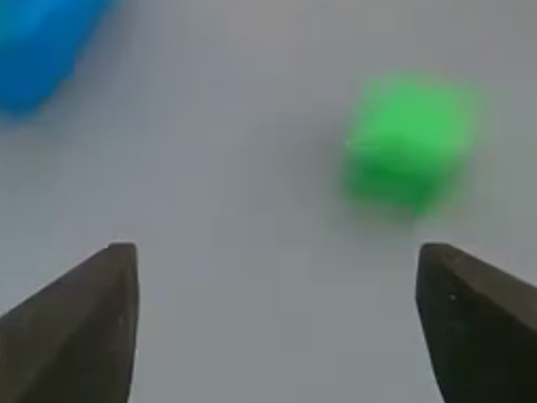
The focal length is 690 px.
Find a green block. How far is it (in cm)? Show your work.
Position in the image: (410, 141)
Opposite edges: (396, 205), (421, 82)
Size in the image = sqrt((421 - 396)**2 + (205 - 82)**2) = 126 px
Actual size ~ 4.1 cm
Depth = focal length * actual size / size in the image = 690 * 4.1 / 126 = 22.5 cm
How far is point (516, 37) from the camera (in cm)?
28.9
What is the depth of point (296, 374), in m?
0.191
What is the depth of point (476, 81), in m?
0.270
